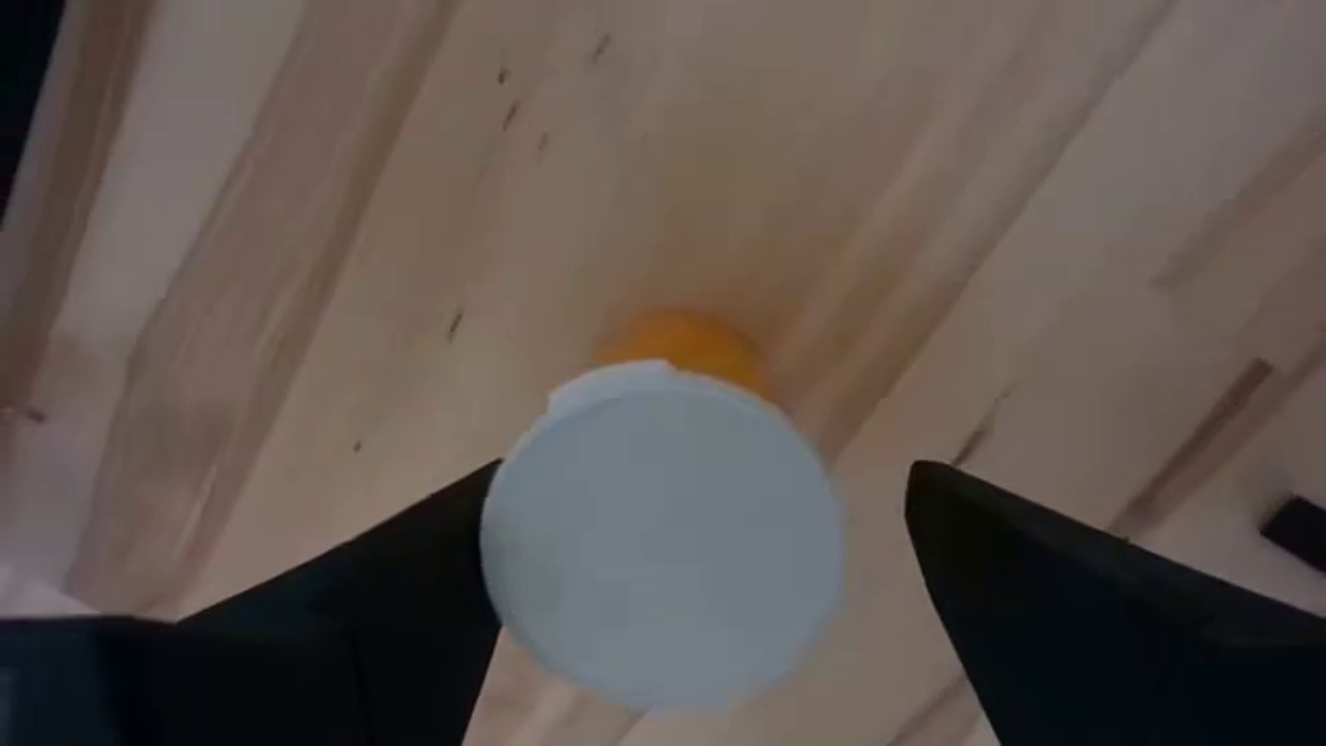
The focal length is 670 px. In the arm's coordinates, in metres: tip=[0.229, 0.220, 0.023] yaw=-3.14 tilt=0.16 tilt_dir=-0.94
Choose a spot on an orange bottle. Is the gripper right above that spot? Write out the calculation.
Orange bottle: pixel (666, 527)
Going straight down, the gripper lands at: (729, 496)
Offset right in the picture ≈ -0.007 m
Offset up in the picture ≈ 0.008 m, after correcting for the viewing angle (in raw pixels, the point is below the landing spot)
Picture right, in the arm's axes = (cos(yaw), sin(yaw)) = (cos(-3.14), sin(-3.14)) = (-1.000, -0.002)
Picture up, in the arm's axes = (-sin(yaw), cos(yaw)) = (0.002, -1.000)
Move = offset right × picture right + offset up × picture up = -0.007 × (-1.000, -0.002) + 0.008 × (0.002, -1.000) = (0.007, -0.008) m
Target = tip + move = (0.229, 0.220) + (0.007, -0.008) = (0.236, 0.212) m
Length of the move = √(0.007² + (-0.008)²) = 0.011 m
Lined up (within 0.02 m)? 0.011 < 0.02, so yes
